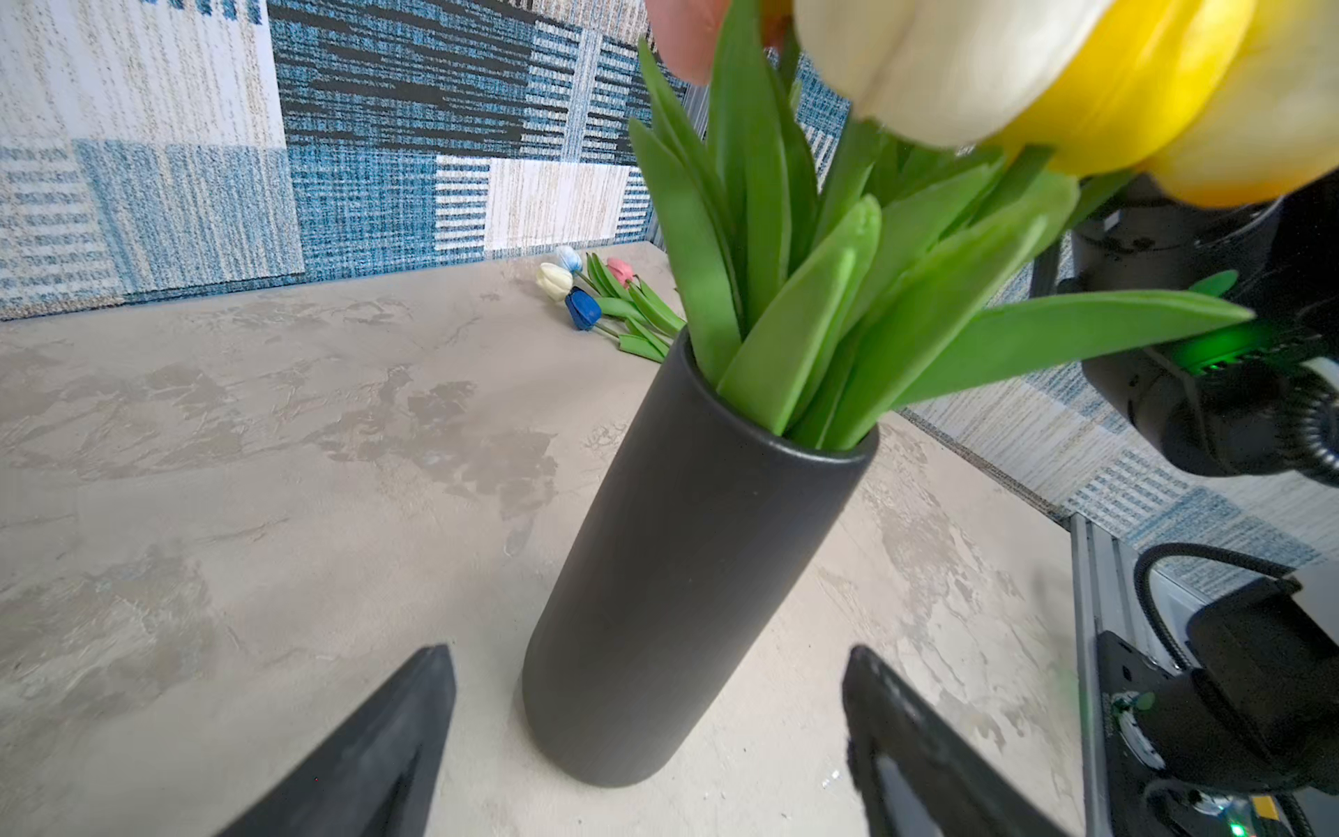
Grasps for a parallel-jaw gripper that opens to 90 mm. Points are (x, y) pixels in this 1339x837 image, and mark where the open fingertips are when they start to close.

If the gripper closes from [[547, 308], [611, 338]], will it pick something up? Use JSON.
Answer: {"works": true}

